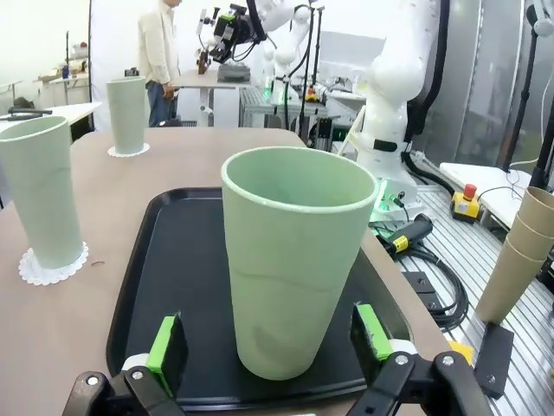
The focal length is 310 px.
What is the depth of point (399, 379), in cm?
8.5
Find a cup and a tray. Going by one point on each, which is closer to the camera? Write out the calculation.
Cup: at (306, 185), depth ≈ 20.8 cm
Tray: at (177, 272), depth ≈ 31.8 cm
Compare the depths: 20.8 < 31.8
Answer: cup
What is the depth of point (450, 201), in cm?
88.3
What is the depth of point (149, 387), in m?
0.09
